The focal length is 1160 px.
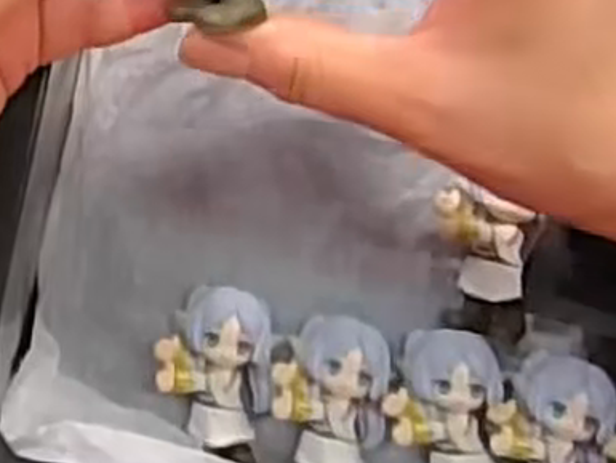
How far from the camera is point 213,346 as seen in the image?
0.385 metres

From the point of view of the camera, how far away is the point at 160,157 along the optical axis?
40.4 centimetres

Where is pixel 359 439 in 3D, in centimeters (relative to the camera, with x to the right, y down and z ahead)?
(1.6, 6.9, 40.8)

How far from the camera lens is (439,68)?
269 mm

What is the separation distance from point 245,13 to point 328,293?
6.53 inches

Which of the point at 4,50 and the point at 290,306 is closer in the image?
the point at 4,50

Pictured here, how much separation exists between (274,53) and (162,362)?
14.7cm

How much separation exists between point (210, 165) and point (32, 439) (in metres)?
0.111

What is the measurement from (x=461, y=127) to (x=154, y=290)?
164 mm

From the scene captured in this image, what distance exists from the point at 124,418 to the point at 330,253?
0.092 meters

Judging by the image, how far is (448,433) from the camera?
1.307 ft

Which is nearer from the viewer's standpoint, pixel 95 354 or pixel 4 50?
pixel 4 50

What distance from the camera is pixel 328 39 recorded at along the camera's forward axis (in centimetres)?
27.1

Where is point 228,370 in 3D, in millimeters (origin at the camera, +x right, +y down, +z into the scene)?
(-27, 46, 390)

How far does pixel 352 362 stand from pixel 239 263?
5.2cm

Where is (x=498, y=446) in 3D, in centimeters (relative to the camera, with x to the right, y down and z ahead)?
(5.9, 6.8, 40.4)

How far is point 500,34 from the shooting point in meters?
0.264

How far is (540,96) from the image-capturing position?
271 millimetres

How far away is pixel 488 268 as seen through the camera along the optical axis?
40.6cm

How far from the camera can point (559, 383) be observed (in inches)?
15.93
